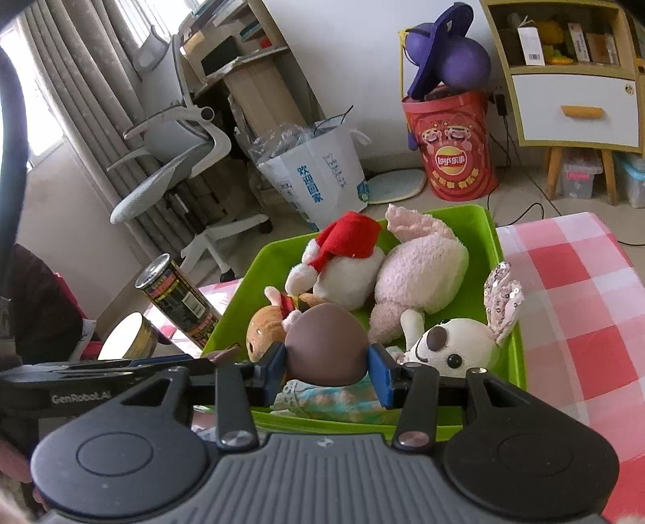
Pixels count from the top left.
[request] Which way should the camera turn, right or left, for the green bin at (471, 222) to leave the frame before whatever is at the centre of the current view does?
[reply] left
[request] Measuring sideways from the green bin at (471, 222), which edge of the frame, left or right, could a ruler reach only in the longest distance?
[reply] left
